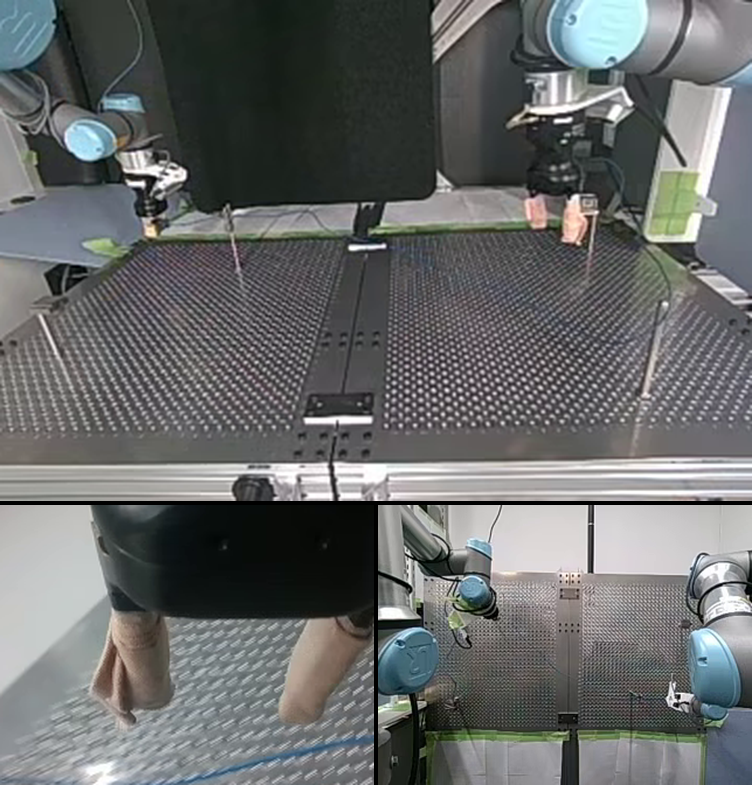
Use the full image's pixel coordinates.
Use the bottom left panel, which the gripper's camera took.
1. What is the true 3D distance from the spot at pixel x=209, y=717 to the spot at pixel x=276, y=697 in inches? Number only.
2.6
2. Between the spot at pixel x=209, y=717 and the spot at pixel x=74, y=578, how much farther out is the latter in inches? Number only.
4.1
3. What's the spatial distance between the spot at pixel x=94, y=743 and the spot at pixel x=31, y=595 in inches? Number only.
7.5
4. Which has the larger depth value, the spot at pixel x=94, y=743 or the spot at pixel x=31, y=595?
spot at pixel x=31, y=595
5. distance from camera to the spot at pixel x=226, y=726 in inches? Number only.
15.7
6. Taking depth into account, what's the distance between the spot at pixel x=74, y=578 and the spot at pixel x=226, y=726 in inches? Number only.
9.4
